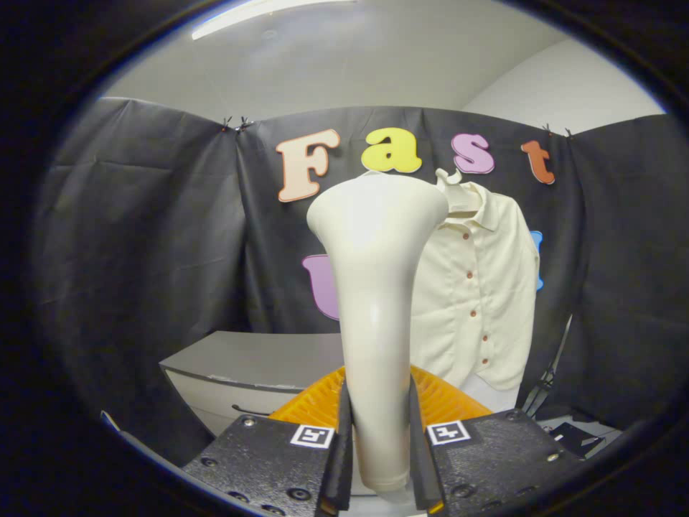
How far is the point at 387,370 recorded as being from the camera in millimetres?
98

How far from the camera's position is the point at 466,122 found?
0.762 meters

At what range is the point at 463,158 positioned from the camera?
76.3cm

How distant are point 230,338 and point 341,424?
672mm

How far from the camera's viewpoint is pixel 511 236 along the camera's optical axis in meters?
0.453

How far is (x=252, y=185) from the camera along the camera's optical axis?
0.828 meters

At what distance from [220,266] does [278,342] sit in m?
0.360

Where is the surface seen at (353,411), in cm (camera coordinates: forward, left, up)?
(9.6, -0.1, -8.9)

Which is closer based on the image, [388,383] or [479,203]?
[388,383]

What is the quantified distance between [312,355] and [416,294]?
0.284 m

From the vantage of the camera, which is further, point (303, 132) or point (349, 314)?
point (303, 132)

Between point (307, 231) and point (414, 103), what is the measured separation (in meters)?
1.646

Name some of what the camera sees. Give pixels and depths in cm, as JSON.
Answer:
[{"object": "grey cabinet", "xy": [255, 365], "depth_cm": 44.3}, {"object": "dark stand leg", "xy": [548, 373], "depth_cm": 75.6}, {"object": "cream garment steamer", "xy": [376, 288], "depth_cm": 10.8}, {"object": "cream button-up shirt", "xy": [484, 294], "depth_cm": 45.2}]

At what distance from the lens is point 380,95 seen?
4.620 feet

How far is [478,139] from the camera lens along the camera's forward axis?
75.2cm

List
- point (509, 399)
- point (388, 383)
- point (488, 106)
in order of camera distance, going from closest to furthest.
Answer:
point (388, 383), point (509, 399), point (488, 106)

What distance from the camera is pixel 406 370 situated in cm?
10.2

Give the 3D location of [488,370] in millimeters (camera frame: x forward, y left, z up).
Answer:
(426, -337, -313)
